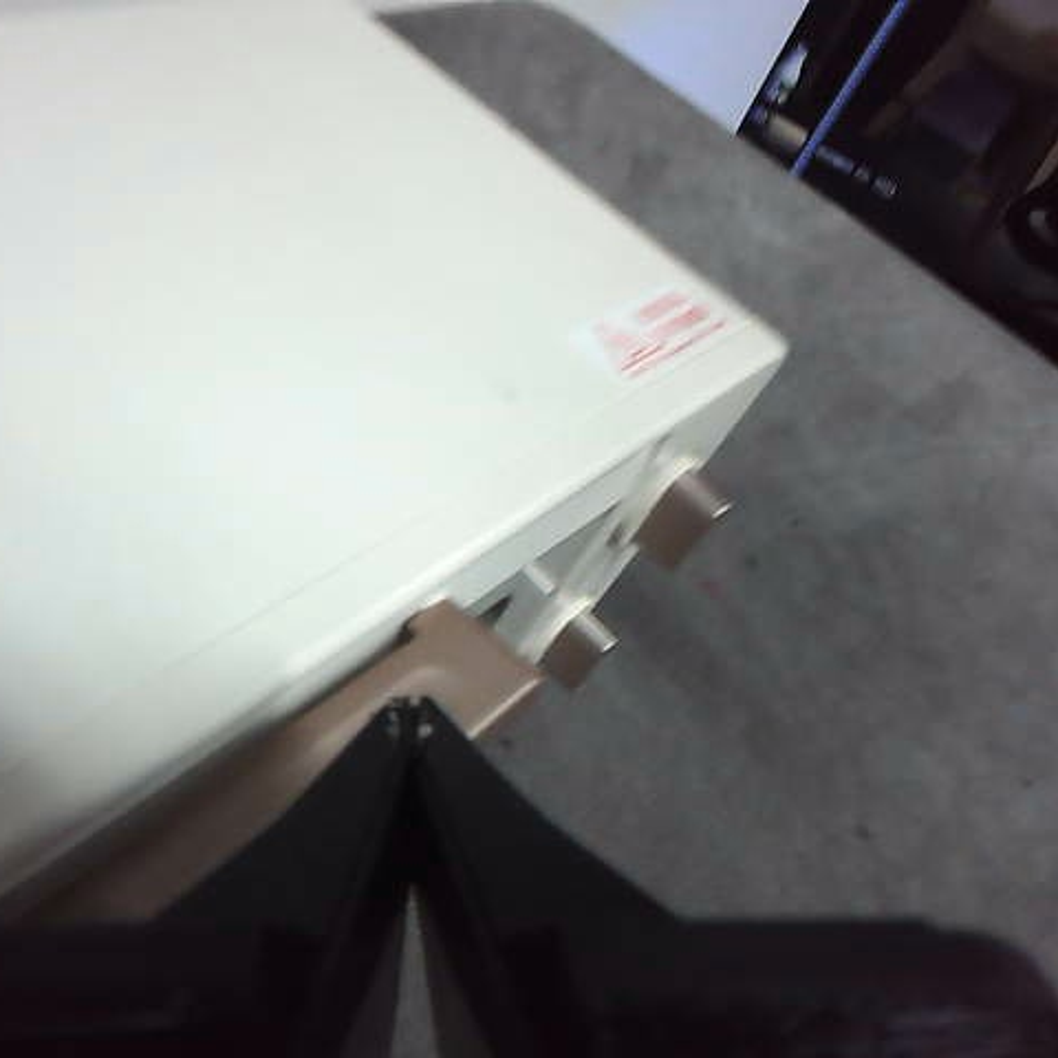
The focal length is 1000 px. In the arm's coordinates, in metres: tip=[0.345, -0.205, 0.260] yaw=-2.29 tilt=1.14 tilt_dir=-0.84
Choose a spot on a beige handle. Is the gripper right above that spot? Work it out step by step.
Beige handle: pixel (459, 664)
Going straight down, the gripper lands at: (347, 906)
Gap right in the image: about 0.022 m
Gap up in the image: about 0.054 m
Image right, in the arm's axes = (cos(yaw), sin(yaw)) = (cos(-2.29), sin(-2.29)) = (-0.659, -0.752)
Image up, in the arm's axes = (-sin(yaw), cos(yaw)) = (0.752, -0.659)
Move = gap right * image right + gap up * image up = 0.022 * (-0.659, -0.752) + 0.054 * (0.752, -0.659) = (0.026, -0.052) m
Goal = tip + move = (0.345, -0.205) + (0.026, -0.052) = (0.371, -0.257) m
Length of the move = sqrt(0.026^2 + (-0.052)^2) = 0.058 m
Lined up (within 0.02 m)? 0.058 >= 0.02, so no
